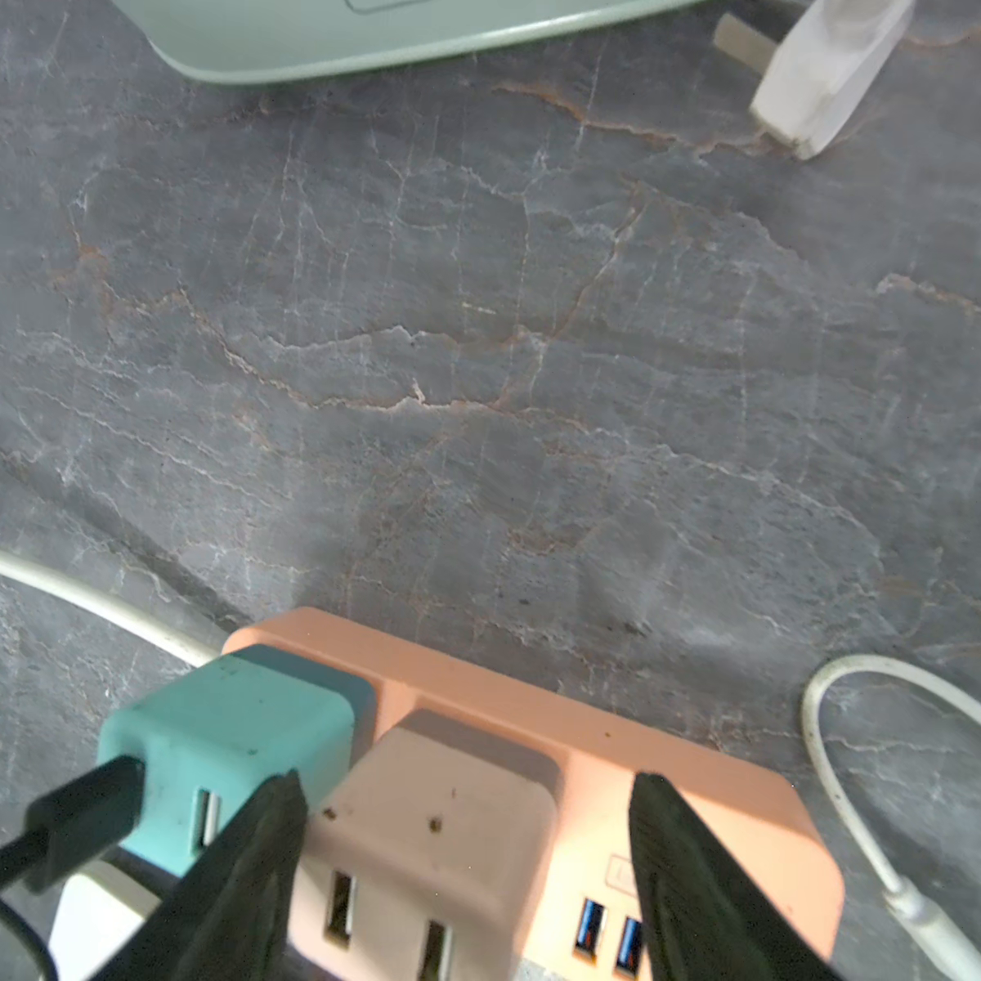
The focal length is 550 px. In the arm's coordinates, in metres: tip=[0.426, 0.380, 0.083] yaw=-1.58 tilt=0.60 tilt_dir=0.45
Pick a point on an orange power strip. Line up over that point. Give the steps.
Orange power strip: pixel (601, 747)
Going straight down, the gripper lands at: (503, 751)
Offset right in the image ≈ 0.019 m
Offset up in the image ≈ -0.002 m
Image right, in the arm's axes = (cos(yaw), sin(yaw)) = (cos(-1.58), sin(-1.58)) = (-0.009, -1.000)
Image up, in the arm's axes = (-sin(yaw), cos(yaw)) = (1.000, -0.009)
Move = offset right · image right + offset up · image up = 0.019 · (-0.009, -1.000) + (-0.002) · (1.000, -0.009) = (-0.002, -0.019) m
New position = tip + move = (0.426, 0.380) + (-0.002, -0.019) = (0.424, 0.361) m
Distance to move = √((-0.002)² + (-0.019)²) = 0.019 m
Lined up before the move (within 0.02 m)? 0.019 < 0.02, so yes
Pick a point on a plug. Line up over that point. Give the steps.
Plug: pixel (427, 843)
Going straight down, the gripper lands at: (503, 751)
Offset right in the image ≈ -0.007 m
Offset up in the image ≈ -0.005 m
Image right, in the arm's axes = (cos(yaw), sin(yaw)) = (cos(-1.58), sin(-1.58)) = (-0.009, -1.000)
Image up, in the arm's axes = (-sin(yaw), cos(yaw)) = (1.000, -0.009)
Move = offset right · image right + offset up · image up = -0.007 · (-0.009, -1.000) + (-0.005) · (1.000, -0.009) = (-0.005, 0.007) m
New position = tip + move = (0.426, 0.380) + (-0.005, 0.007) = (0.421, 0.387) m
Distance to move = √((-0.005)² + 0.007²) = 0.009 m
Lined up before the move (within 0.02 m)? 0.009 < 0.02, so yes
